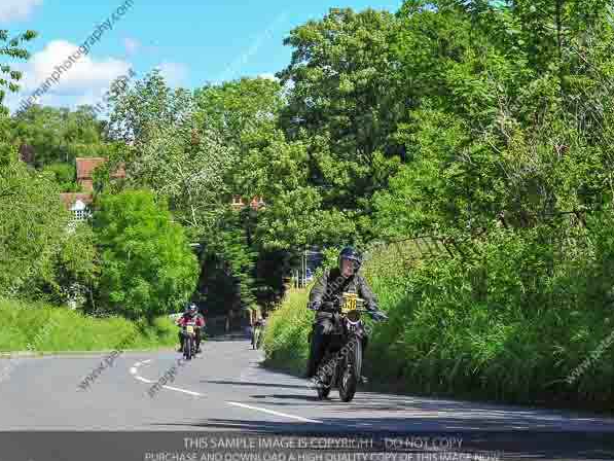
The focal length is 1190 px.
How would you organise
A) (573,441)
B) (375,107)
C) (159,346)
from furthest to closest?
(159,346), (375,107), (573,441)

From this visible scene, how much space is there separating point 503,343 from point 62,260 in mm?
56093

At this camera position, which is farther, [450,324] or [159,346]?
[159,346]

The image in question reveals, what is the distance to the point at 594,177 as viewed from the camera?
1970 centimetres

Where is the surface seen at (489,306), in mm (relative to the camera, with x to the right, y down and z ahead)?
(2921, 1213, 19035)

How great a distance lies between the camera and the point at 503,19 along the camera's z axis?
24.6 meters

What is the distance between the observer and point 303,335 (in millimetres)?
30588

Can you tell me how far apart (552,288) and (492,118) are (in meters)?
5.05

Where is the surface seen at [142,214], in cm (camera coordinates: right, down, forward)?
(-1026, -99, 7420)

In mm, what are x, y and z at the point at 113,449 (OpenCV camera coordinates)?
(-1687, 1907, 10406)

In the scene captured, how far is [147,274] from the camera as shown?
2952 inches

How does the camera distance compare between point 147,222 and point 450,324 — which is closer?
point 450,324

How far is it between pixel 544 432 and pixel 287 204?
163 ft

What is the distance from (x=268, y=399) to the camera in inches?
672

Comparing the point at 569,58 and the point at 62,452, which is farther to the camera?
the point at 569,58

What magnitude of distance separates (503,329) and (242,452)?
845 centimetres

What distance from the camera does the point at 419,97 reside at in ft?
178

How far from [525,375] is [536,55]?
31.5 feet

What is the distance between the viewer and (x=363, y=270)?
2802 centimetres

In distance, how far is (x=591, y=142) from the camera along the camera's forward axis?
67.2 feet

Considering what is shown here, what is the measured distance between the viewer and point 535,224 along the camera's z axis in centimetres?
2020

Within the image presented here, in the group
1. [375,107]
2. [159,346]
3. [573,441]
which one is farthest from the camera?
[159,346]

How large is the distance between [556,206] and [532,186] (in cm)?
62
